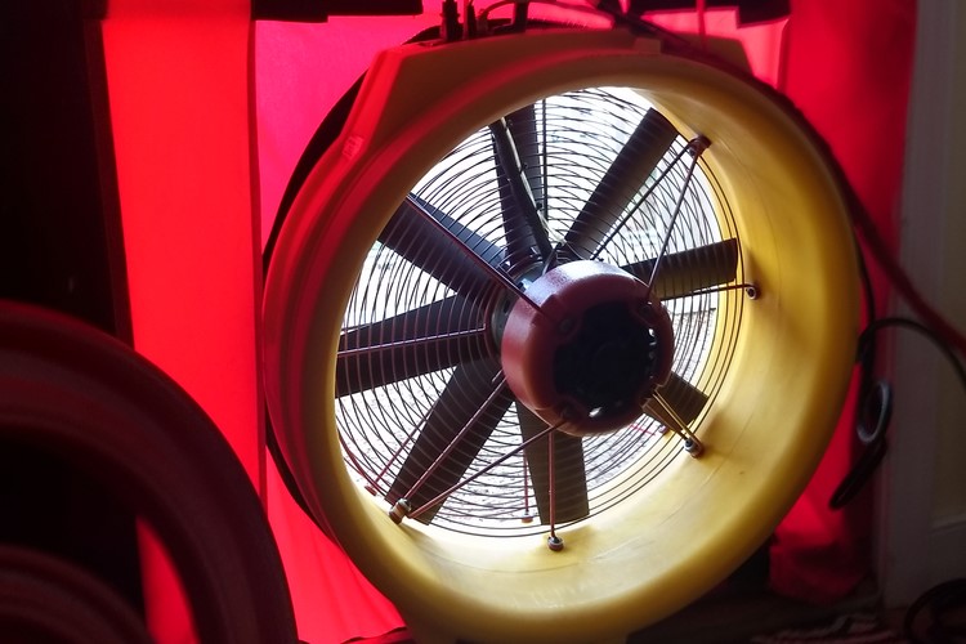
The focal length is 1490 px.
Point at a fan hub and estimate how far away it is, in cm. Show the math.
Pixel: (586, 347)
Endpoints: (536, 414), (638, 280)
Size in the image = √((638 - 536)² + (414 - 280)²) = 168 px
Real size ≈ 15.6 cm
Depth = focal length · real size / size in the image = 1490 · 15.6 / 168 = 138.4 cm
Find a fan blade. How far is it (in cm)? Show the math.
Pixel: (448, 433)
Endpoints: (410, 502), (496, 361)
Size in the image = √((496 - 410)² + (502 - 361)²) = 165 px
Real size ≈ 16.3 cm
Depth = focal length · real size / size in the image = 1490 · 16.3 / 165 = 147.2 cm
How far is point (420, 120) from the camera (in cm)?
126.2
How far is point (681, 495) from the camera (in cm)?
154.4
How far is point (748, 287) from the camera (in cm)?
155.1
